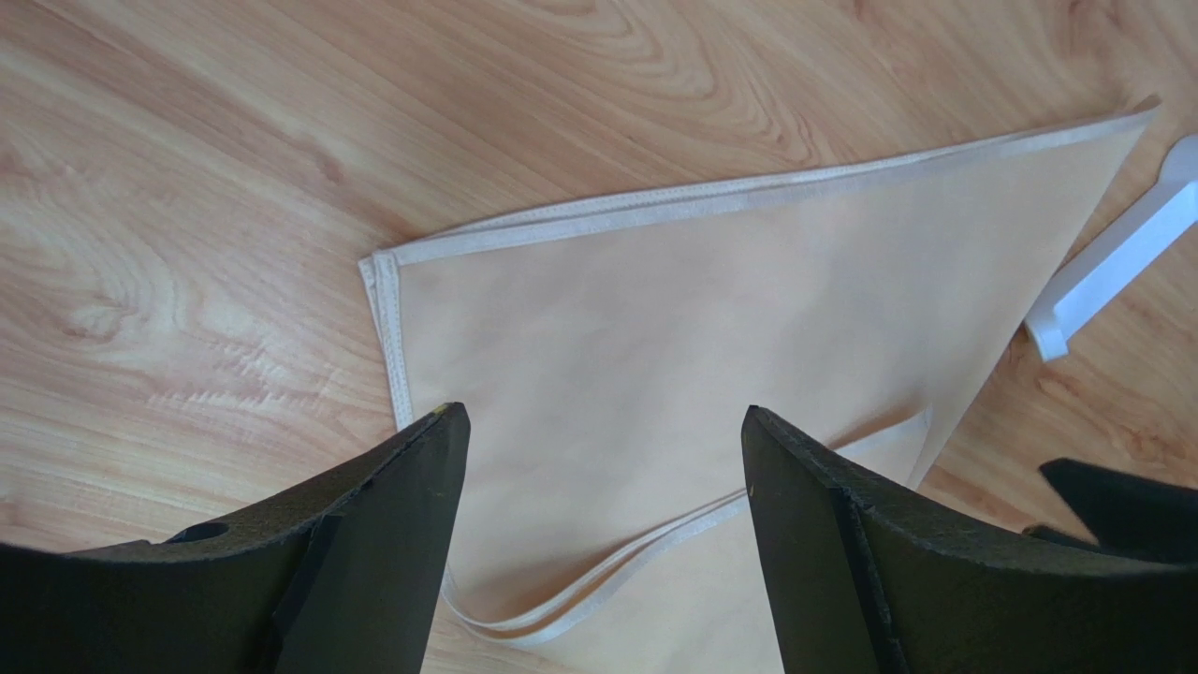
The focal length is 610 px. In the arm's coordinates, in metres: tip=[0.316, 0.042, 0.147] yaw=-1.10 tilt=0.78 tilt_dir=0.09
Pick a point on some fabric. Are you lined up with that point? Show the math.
Fabric: at (817, 293)
Where the gripper would land if lowered vertically: (501, 337)
Error right in the picture ≈ 0.173 m
Error up in the picture ≈ 0.018 m
Picture right, in the arm's axes = (cos(yaw), sin(yaw)) = (cos(-1.10), sin(-1.10)) = (0.454, -0.891)
Picture up, in the arm's axes = (-sin(yaw), cos(yaw)) = (0.891, 0.454)
Move = error right × picture right + error up × picture up = 0.173 × (0.454, -0.891) + 0.018 × (0.891, 0.454) = (0.095, -0.146) m
Target = tip + move = (0.316, 0.042) + (0.095, -0.146) = (0.411, -0.104) m
Distance to move = √(0.095² + (-0.146)²) = 0.174 m
Lined up (within 0.02 m)? 0.174 ≥ 0.02, so no
